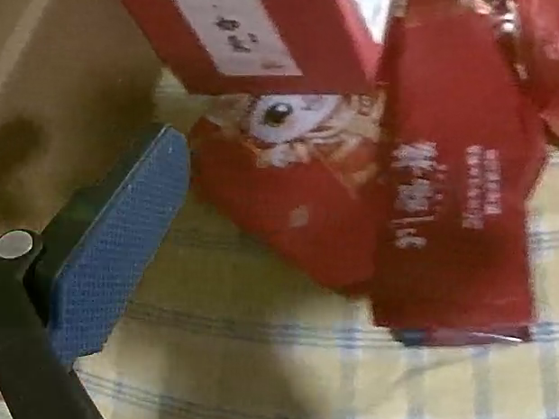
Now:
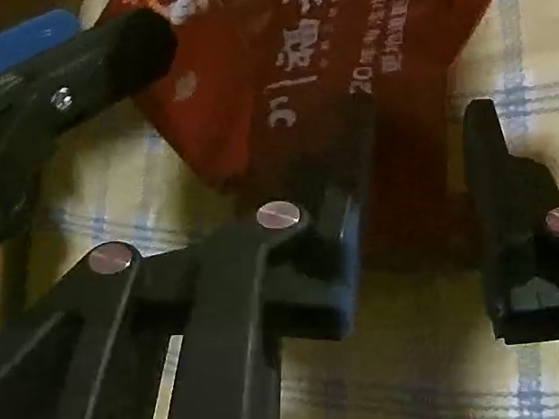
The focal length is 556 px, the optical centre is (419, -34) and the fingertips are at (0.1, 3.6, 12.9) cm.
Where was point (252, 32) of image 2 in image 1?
[356, 182]
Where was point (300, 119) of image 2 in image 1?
[428, 243]
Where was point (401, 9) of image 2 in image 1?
[495, 177]
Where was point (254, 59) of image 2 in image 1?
[366, 202]
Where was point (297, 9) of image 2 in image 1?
[409, 172]
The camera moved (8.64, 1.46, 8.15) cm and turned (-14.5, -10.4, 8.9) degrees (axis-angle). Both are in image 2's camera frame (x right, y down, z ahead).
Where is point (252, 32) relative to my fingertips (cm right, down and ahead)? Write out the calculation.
Match in image 1: (356, 182)
Lens distortion: large, but it has little effect on this depth
With the camera's turn undone = (356, 182) rotated by (14.5, 10.4, -8.9) degrees = (480, 31)
Parallax in x = 480 - 252 = 228 px
Pixels from centre = 480 - 419 = 61 px
Depth = (focal length · move right - pixels from centre · move ahead) / parallax = (556 · 8.64 - 61 · 8.15) / 228 = (4803.84 - 497.15) / 228 = 4306.69 / 228 = 18.9 cm
Right of the camera ≈ -5.9 cm
Down from the camera ≈ 2.3 cm
Offset = (right, down, depth) - fingertips = (-5.9, 2.3, 18.9) - (0.1, 3.6, 12.9) = (-6.0, -1.3, 6.0) cm
Would the fingertips close on that exact spot? no
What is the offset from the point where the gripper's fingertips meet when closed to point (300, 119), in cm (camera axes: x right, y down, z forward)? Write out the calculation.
Match in image 1: (428, 243)
Lens distortion: large, but it has little effect on this depth
With the camera's turn undone = (428, 243) rotated by (14.5, 10.4, -8.9) degrees = (555, 77)
Parallax in x = 555 - 300 = 255 px
Pixels from centre = 555 - 419 = 136 px
Depth = (focal length · move right - pixels from centre · move ahead) / parallax = (556 · 8.64 - 136 · 8.15) / 255 = (4803.84 - 1108.4) / 255 = 3695.44 / 255 = 14.5 cm
Right of the camera ≈ -3.2 cm
Down from the camera ≈ 4.2 cm
Offset = (right, down, depth) - fingertips = (-3.2, 4.2, 14.5) - (0.1, 3.6, 12.9) = (-3.3, 0.6, 1.6) cm
Would the fingertips close on that exact spot? maybe
